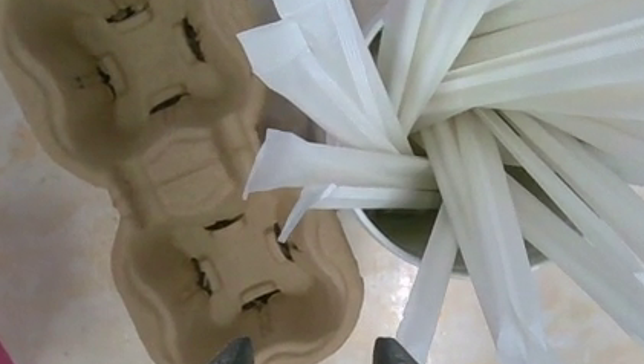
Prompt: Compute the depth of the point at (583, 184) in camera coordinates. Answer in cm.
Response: about 21.9 cm

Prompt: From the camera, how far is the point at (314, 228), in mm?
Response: about 302 mm

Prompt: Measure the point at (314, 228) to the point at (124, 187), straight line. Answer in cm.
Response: about 8.6 cm

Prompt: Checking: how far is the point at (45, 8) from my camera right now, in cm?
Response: about 29.2 cm

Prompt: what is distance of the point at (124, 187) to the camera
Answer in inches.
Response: about 11.6 in

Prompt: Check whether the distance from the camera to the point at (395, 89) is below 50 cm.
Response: yes

